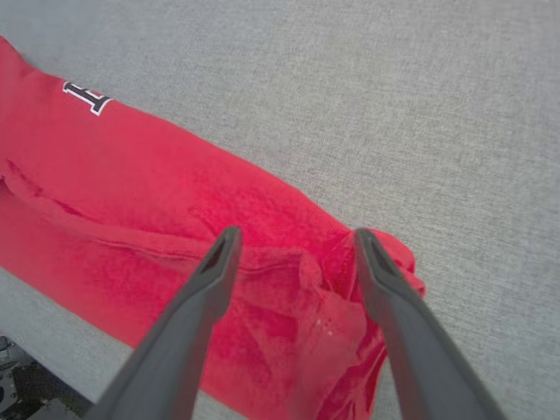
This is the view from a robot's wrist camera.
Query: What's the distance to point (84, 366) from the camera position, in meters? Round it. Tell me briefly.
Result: Roughly 0.18 m.
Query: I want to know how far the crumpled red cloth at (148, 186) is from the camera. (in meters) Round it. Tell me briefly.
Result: The crumpled red cloth at (148, 186) sits about 0.18 m away.
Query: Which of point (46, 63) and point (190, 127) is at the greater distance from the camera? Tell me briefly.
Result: Point (46, 63).
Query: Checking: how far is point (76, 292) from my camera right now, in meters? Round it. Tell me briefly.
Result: Close to 0.18 m.
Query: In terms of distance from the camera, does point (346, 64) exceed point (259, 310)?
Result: Yep.
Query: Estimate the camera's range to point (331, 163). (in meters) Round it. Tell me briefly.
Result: 0.17 m from the camera.
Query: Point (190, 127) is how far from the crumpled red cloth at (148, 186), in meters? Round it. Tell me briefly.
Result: That's roughly 0.05 m.
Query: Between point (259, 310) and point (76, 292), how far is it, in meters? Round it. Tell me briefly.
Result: That's roughly 0.13 m.
